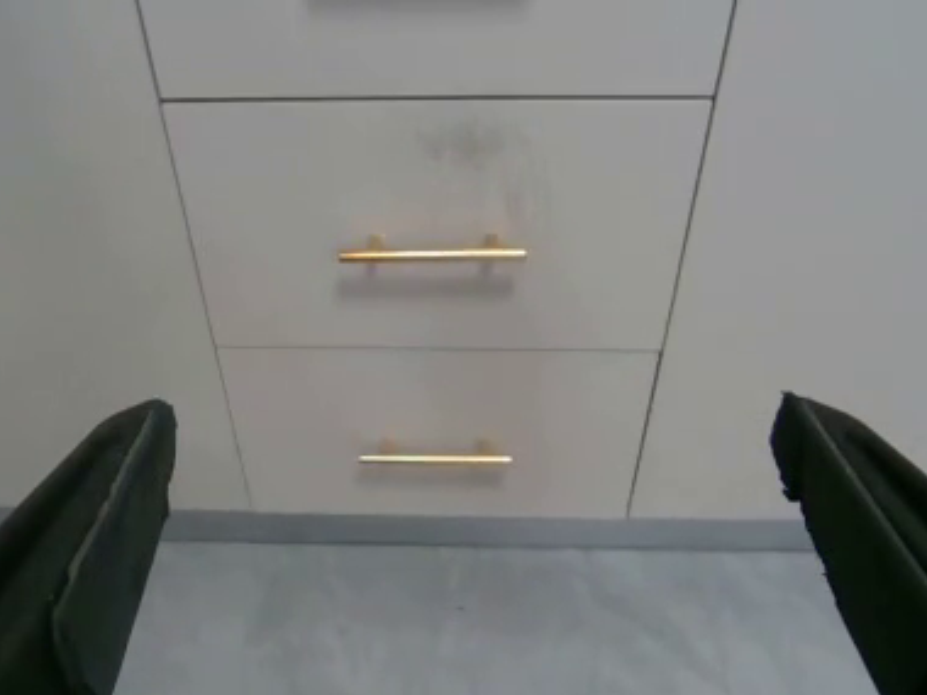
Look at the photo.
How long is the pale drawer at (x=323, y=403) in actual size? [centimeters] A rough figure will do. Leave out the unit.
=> 41
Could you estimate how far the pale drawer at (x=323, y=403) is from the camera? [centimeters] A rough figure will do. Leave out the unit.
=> 80
